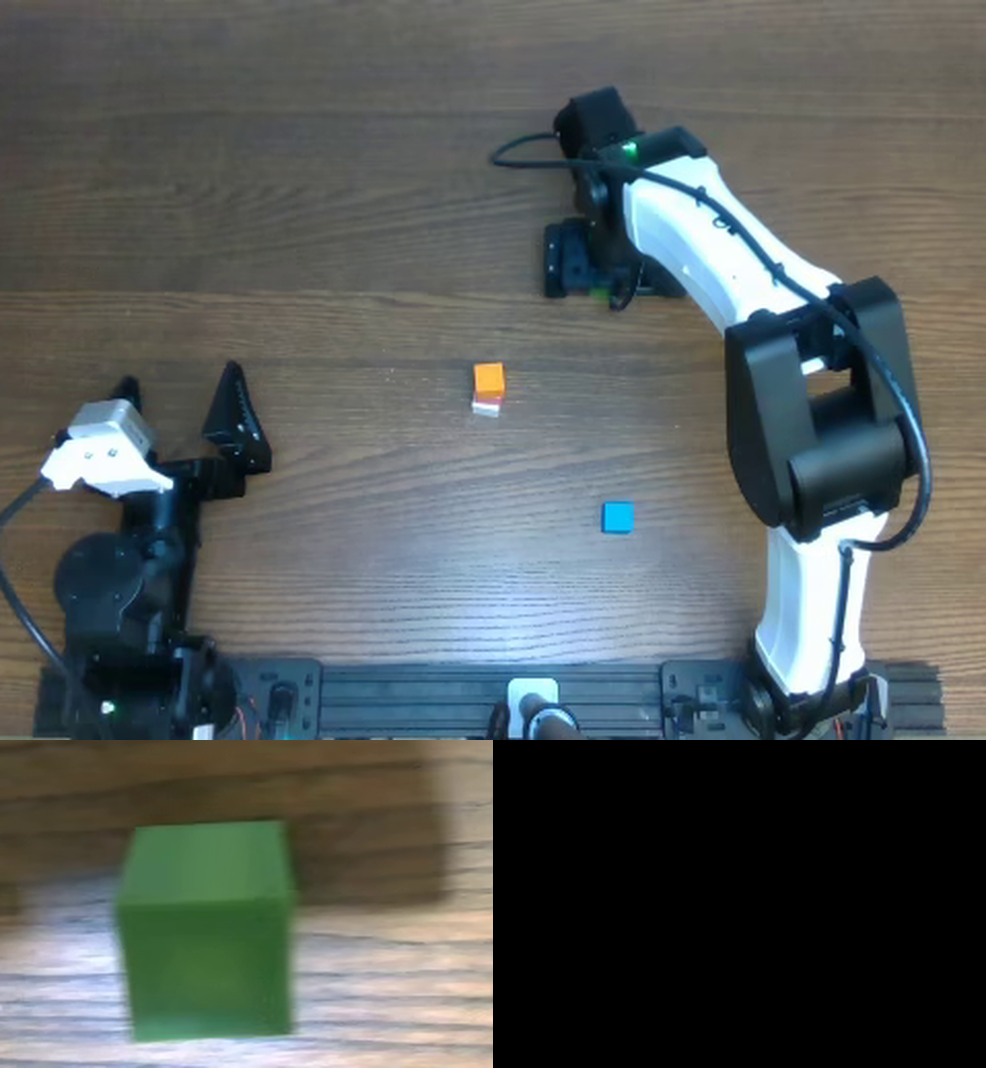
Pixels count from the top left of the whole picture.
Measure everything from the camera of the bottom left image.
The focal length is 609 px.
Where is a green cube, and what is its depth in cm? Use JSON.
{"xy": [203, 930], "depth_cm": 9.0}
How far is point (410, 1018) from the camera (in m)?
0.13
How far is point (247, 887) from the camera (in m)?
0.09
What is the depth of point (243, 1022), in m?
0.10
